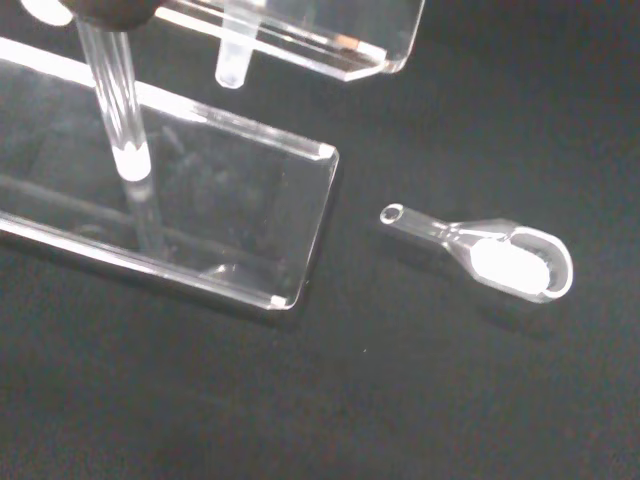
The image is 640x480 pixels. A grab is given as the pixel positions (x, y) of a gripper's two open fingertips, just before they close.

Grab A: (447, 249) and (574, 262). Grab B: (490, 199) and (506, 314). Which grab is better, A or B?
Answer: B

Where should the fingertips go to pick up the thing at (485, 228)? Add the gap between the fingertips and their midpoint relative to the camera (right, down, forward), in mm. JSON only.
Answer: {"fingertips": [[487, 206], [517, 310]], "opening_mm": 61, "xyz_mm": [98, 9, 335]}

